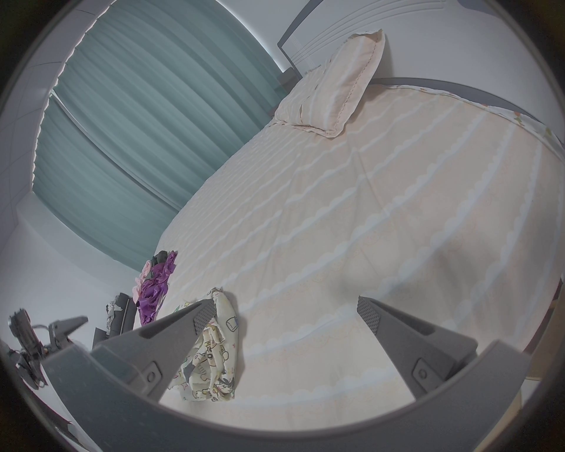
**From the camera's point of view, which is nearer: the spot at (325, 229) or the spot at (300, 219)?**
The spot at (325, 229).

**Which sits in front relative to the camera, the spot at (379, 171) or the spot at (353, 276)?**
The spot at (353, 276).

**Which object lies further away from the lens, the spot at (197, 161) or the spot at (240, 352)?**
The spot at (197, 161).

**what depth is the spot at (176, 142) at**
44.8 in.

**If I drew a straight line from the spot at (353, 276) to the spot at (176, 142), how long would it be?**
65.9 in.

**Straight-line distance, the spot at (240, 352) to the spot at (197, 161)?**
62.7 in.

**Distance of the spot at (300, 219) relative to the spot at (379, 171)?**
6.5 in.

